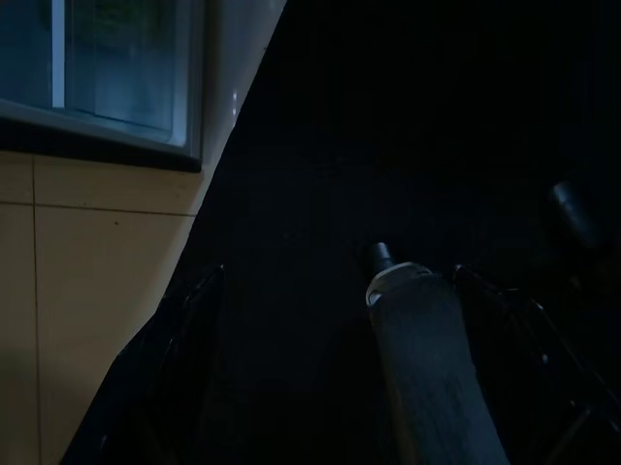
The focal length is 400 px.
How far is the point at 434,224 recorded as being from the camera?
633 mm

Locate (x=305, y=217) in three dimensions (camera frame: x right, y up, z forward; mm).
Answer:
(-25, 14, 649)

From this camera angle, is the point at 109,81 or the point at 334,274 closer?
the point at 109,81

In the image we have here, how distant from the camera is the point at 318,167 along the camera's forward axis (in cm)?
64.3

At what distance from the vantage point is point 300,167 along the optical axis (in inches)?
25.39

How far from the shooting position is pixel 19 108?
1.013 ft

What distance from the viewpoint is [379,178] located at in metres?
0.636

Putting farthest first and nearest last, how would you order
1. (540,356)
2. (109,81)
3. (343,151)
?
(343,151) > (109,81) > (540,356)

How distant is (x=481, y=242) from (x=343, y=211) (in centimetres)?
22.3

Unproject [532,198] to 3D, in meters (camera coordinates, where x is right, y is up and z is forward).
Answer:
(0.328, 0.042, 0.614)

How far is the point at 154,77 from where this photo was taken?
530 millimetres

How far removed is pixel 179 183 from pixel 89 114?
0.833 feet

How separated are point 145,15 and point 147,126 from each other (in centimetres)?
13.7

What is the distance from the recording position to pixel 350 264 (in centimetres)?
64.8

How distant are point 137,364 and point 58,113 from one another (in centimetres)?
37.5

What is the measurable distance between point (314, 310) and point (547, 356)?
1.956ft

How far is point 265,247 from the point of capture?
65.7cm

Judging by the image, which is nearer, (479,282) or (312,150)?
(479,282)

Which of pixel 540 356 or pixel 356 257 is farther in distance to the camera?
pixel 356 257

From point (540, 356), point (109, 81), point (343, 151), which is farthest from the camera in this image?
point (343, 151)

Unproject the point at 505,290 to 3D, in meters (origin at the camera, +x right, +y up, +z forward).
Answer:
(0.042, -0.015, 0.089)

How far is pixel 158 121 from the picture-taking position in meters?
0.550
